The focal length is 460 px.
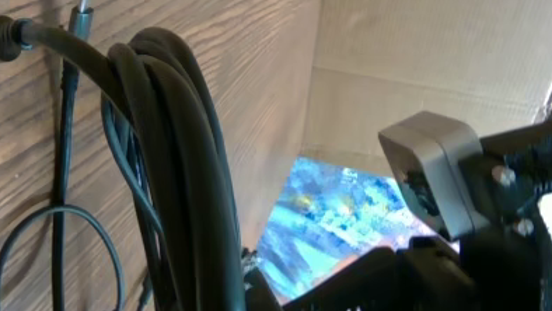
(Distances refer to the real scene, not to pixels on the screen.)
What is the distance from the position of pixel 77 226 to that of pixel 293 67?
21.03 inches

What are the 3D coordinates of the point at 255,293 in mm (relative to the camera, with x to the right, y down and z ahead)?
(-4, 23, 78)

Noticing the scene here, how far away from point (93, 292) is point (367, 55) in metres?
0.71

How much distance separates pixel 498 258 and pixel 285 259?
105.1cm

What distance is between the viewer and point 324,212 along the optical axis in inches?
43.62

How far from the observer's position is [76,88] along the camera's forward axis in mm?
193

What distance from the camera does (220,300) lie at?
66 mm

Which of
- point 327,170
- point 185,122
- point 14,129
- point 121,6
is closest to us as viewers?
point 185,122

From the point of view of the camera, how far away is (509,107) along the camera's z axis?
33.06 inches

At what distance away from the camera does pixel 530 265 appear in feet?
0.57

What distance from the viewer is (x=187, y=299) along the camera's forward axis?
68 mm

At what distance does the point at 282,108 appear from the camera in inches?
27.39

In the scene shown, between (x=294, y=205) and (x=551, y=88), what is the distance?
0.57 meters

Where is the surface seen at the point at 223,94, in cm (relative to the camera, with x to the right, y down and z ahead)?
(-4.8, -5.5, 40.9)

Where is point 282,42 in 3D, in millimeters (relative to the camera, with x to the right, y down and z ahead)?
(8, -149, 599)

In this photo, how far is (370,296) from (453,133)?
3.12 inches

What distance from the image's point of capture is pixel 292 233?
1160 millimetres

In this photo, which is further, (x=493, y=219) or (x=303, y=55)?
(x=303, y=55)

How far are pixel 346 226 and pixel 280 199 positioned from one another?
0.547 feet

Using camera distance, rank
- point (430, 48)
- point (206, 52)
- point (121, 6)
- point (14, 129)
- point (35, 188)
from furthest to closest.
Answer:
point (430, 48), point (206, 52), point (121, 6), point (35, 188), point (14, 129)

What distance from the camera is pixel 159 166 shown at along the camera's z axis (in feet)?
0.24

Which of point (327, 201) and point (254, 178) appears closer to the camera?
point (254, 178)

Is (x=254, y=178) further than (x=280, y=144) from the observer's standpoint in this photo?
No
